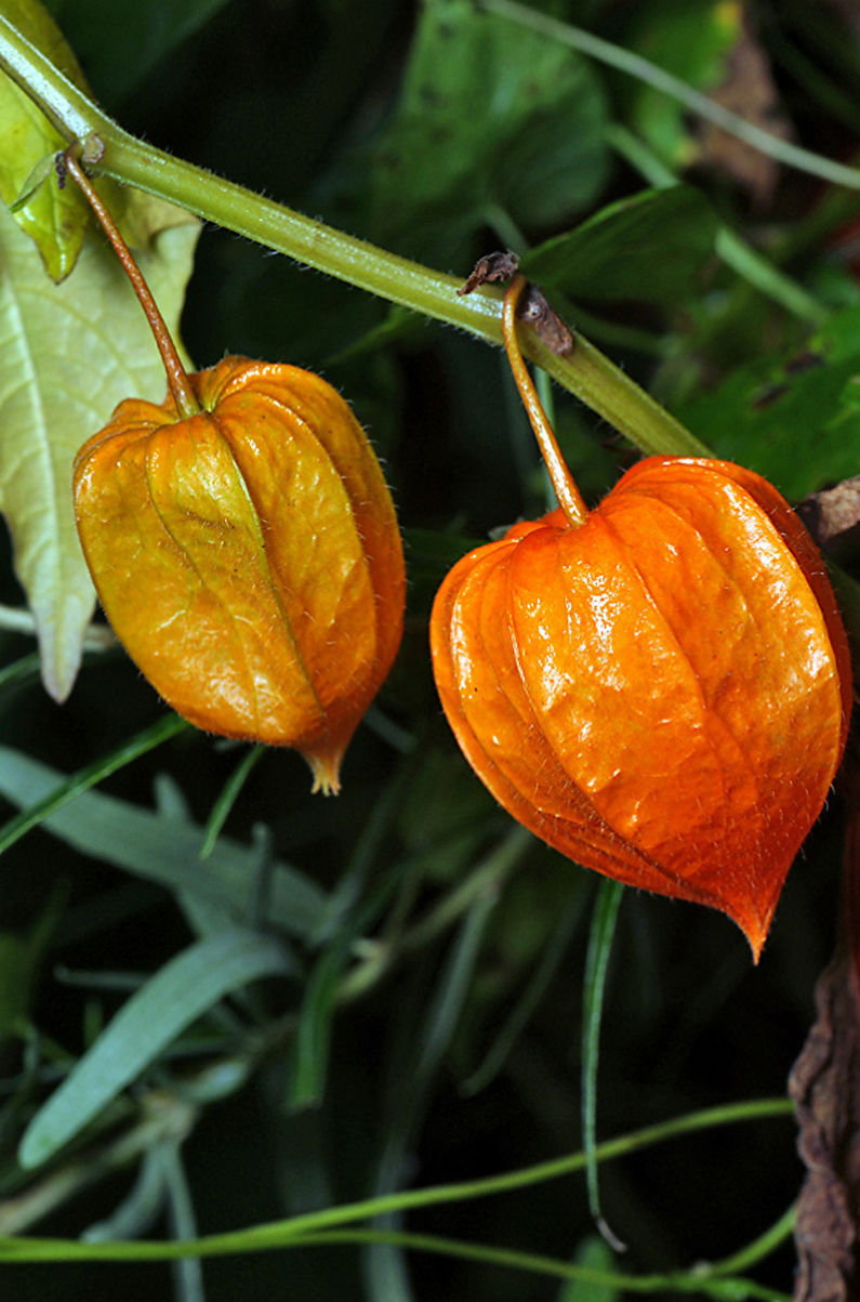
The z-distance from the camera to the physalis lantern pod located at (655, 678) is 172 mm.
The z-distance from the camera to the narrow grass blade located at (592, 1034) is 223 mm.
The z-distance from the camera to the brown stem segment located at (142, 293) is 186 mm.
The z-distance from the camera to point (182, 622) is 186 mm.
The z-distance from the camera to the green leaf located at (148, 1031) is 257 mm.
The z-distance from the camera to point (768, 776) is 177 mm.
